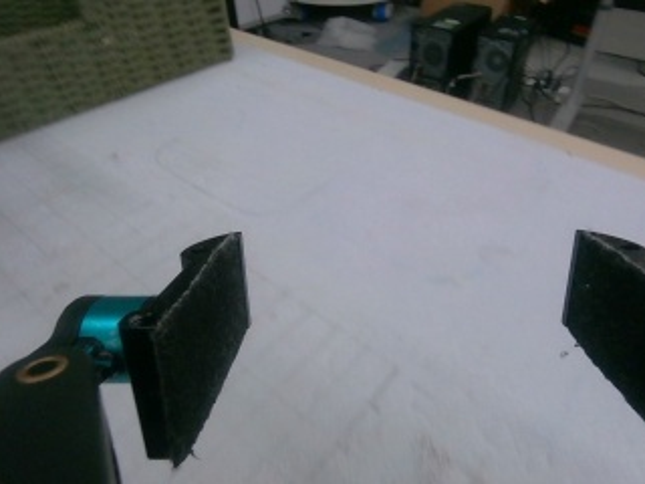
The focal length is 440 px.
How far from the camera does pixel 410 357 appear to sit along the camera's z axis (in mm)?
221

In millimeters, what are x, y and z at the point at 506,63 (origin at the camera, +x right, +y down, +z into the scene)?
(661, -639, 1511)

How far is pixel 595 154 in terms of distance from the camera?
1.211ft

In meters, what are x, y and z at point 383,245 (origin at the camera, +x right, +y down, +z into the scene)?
(0.040, 0.002, 0.283)

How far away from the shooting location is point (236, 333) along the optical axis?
0.324ft

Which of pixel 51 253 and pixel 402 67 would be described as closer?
pixel 51 253

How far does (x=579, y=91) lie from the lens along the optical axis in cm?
160.1

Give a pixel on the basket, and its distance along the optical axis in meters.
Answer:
(85, 61), 0.416 meters

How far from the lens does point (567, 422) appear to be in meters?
0.192

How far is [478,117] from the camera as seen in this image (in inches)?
16.43

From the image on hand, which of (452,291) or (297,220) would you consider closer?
(452,291)

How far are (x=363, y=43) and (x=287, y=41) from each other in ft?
1.395

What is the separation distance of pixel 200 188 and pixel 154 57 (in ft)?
0.677

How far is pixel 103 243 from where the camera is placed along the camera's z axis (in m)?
0.296

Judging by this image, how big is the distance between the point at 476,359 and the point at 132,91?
418 mm

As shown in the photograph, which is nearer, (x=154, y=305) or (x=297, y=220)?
(x=154, y=305)

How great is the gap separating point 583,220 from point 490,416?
0.172 meters

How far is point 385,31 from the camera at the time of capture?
8.404 ft
